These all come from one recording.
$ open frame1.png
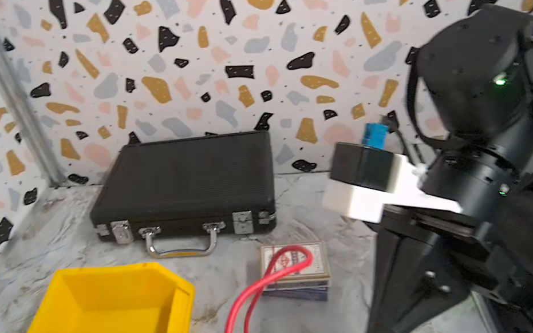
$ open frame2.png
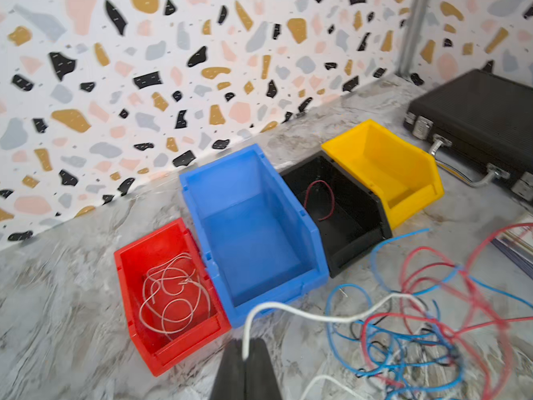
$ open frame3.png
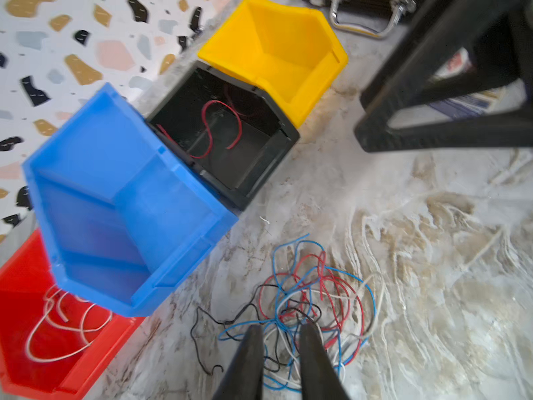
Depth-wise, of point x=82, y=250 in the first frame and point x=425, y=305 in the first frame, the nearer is point x=425, y=305 in the first frame.
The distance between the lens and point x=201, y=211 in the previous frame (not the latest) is 51.0 cm.
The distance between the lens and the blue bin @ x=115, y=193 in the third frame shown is 38.7 cm.
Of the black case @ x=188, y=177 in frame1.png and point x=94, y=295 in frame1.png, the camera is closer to point x=94, y=295 in frame1.png.
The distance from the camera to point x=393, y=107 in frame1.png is 72.4 cm.
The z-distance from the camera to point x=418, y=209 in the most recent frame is 24.2 cm.
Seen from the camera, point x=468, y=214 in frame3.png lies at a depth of 22.5 cm.
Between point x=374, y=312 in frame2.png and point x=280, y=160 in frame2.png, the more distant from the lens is point x=280, y=160 in frame2.png.
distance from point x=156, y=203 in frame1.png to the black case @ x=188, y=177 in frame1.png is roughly 7.3 cm
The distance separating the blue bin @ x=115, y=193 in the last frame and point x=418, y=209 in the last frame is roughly 44.5 cm.
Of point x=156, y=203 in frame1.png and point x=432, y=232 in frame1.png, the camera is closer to point x=432, y=232 in frame1.png.
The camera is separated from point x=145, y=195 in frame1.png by 60.7 cm.
